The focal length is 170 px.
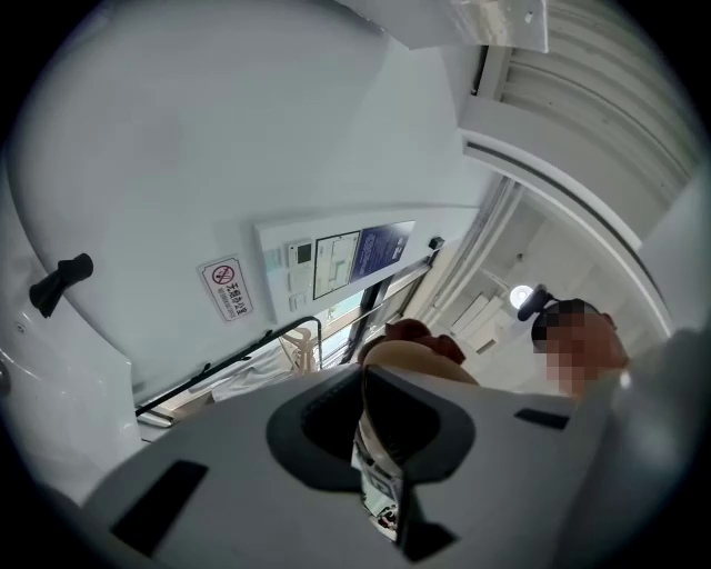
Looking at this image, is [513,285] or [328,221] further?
[513,285]

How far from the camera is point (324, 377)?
0.086 m

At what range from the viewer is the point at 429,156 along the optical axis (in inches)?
27.85

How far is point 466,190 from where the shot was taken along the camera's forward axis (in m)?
1.373

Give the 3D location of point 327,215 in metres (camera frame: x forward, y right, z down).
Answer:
(0.536, -0.104, -0.234)

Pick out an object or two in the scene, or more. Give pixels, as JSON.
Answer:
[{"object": "bowl", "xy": [436, 361]}]

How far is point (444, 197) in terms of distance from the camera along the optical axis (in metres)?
1.130

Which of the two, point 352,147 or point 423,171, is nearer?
point 352,147

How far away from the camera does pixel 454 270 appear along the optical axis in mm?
3195

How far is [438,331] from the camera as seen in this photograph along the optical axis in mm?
4307

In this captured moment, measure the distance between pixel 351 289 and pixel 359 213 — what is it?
1.424 feet

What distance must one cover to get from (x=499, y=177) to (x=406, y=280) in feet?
7.989

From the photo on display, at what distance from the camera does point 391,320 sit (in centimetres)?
407.4

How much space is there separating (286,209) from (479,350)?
4917 millimetres

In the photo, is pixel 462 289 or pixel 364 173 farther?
pixel 462 289

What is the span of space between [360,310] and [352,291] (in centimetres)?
115.4

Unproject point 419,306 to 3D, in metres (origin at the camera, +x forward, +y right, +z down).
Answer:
(3.875, 1.487, 0.545)

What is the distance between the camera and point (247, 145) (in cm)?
26.6
